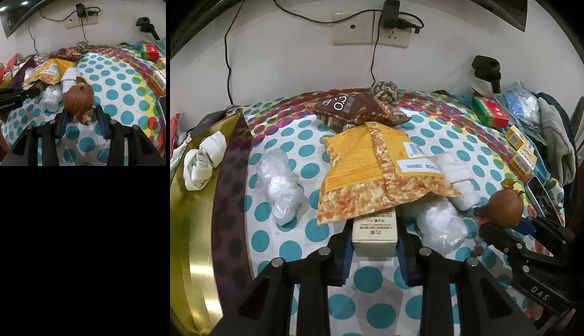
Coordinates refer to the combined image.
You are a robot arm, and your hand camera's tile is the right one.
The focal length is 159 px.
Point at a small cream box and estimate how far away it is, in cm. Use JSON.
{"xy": [375, 234], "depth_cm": 9.4}
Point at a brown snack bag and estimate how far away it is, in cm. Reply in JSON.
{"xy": [351, 109], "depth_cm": 19.6}
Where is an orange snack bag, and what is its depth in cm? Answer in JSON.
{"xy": [377, 170], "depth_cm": 11.0}
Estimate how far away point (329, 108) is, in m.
0.199
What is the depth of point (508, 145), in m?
0.262
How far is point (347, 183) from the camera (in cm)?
10.5
